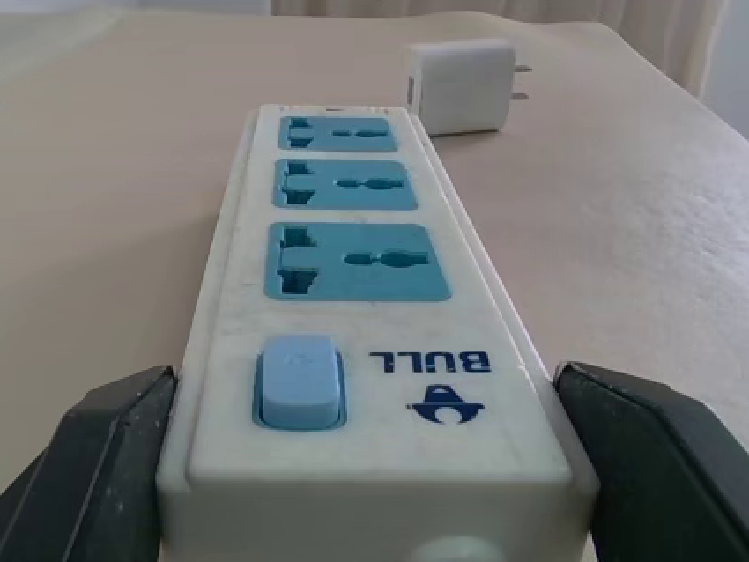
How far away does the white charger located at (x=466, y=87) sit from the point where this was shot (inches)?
11.9 inches
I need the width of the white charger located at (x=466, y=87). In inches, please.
1.9 inches
